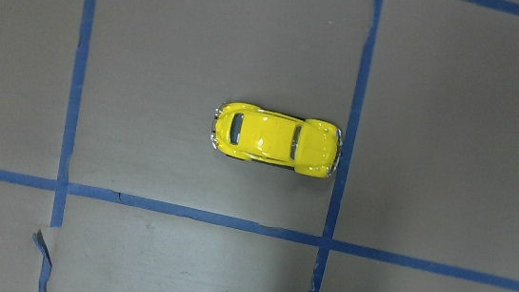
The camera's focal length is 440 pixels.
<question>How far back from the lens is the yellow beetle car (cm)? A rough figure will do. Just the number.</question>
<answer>36</answer>
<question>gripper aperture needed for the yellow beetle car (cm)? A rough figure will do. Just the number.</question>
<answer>4</answer>
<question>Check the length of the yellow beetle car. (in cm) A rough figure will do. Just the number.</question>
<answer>11</answer>
